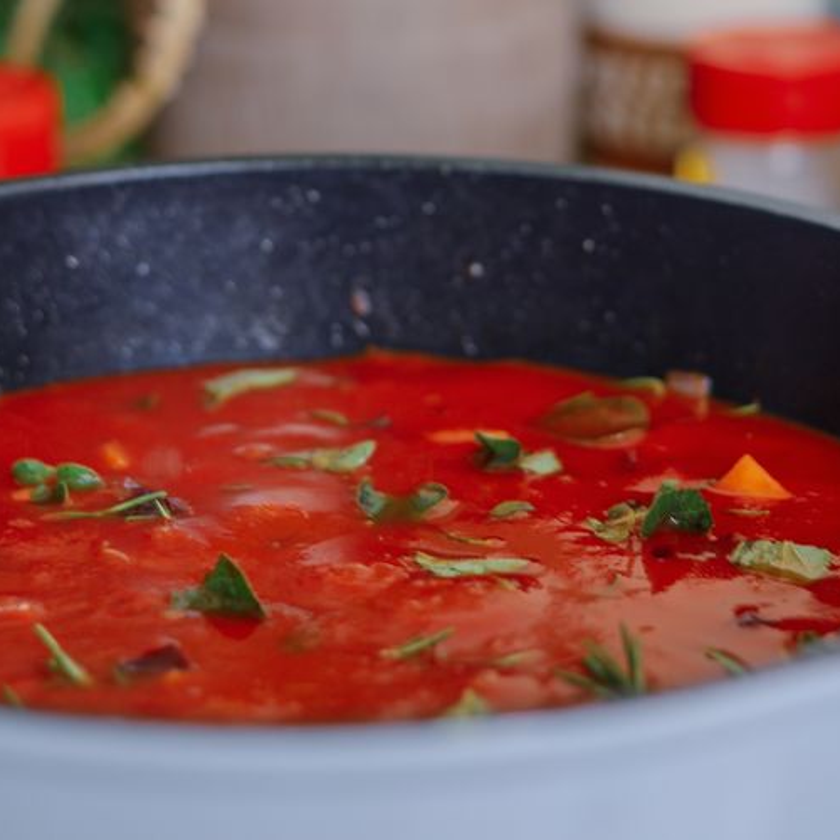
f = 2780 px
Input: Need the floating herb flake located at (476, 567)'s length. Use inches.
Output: 0.8 inches
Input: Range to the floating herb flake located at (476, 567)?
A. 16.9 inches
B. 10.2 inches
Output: A
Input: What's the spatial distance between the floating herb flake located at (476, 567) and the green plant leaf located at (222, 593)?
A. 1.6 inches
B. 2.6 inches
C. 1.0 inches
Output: A
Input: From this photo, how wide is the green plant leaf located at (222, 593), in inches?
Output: 0.5 inches
